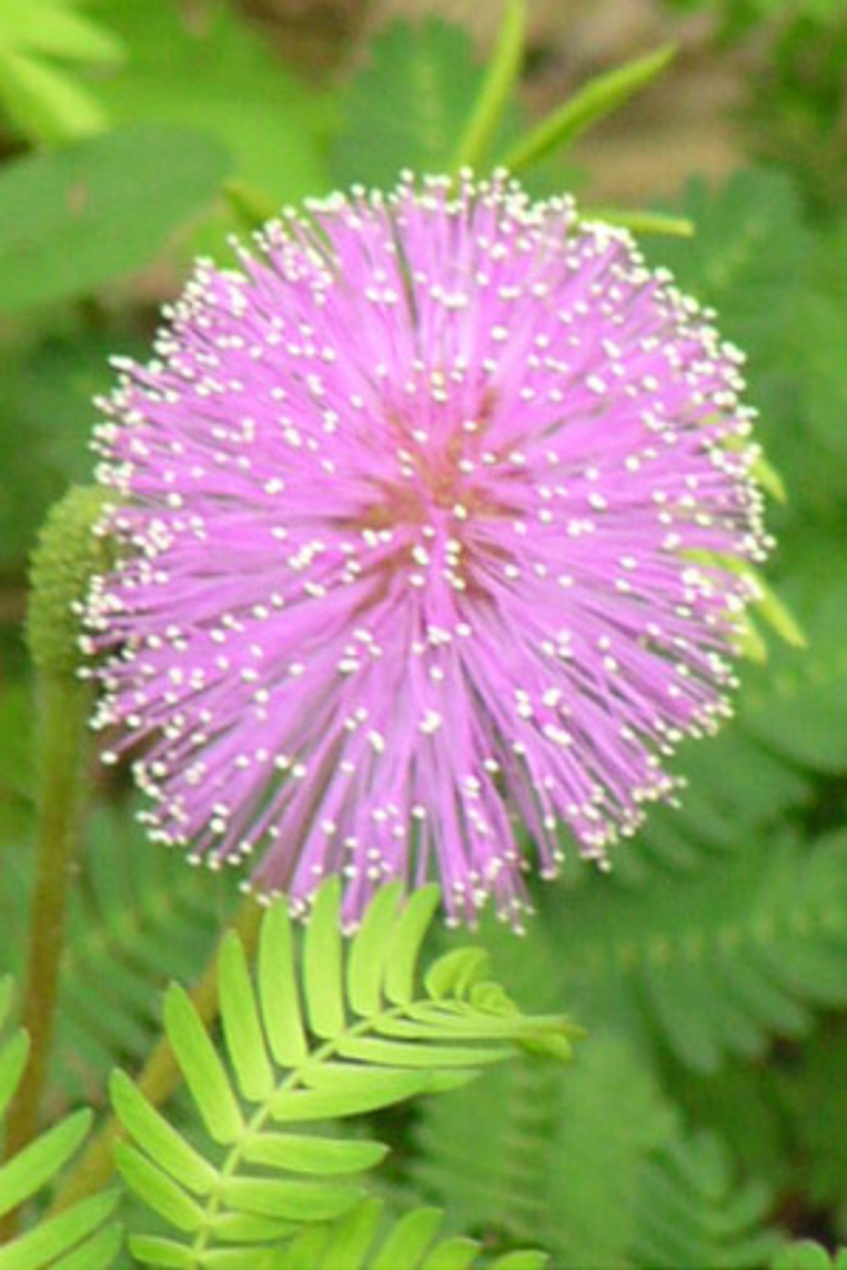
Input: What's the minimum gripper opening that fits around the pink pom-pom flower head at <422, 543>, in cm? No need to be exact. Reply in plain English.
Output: Side to side, the width of the pink pom-pom flower head at <422, 543> is about 2 centimeters.
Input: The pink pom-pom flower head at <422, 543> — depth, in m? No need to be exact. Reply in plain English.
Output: The camera is separated from the pink pom-pom flower head at <422, 543> by 0.10 meters.
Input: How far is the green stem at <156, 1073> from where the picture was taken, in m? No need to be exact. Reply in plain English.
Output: Seen from the camera, the green stem at <156, 1073> lies at a depth of 0.10 meters.
